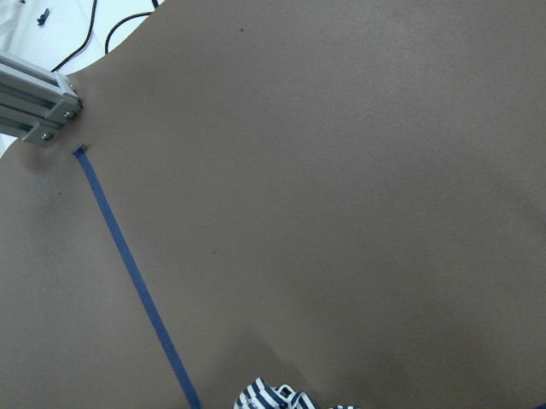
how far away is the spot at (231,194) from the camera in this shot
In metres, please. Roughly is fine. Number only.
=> 0.30
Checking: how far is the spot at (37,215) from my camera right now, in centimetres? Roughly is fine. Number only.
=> 38
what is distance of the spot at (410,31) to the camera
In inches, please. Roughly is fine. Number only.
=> 10
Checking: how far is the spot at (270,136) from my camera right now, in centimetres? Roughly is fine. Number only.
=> 30
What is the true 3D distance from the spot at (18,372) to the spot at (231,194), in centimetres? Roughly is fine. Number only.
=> 28
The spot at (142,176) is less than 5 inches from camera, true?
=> nope
